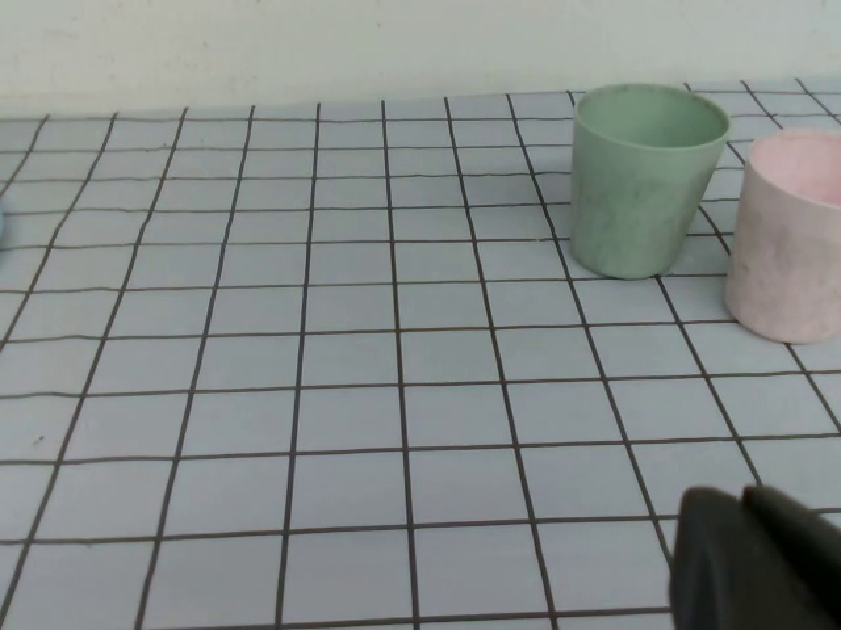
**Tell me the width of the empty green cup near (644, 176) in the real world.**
Around 0.063 m.

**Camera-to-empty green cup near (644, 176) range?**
Around 0.358 m.

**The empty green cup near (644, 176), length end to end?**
Around 0.097 m.

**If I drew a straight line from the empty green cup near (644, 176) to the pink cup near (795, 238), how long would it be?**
Around 0.068 m.

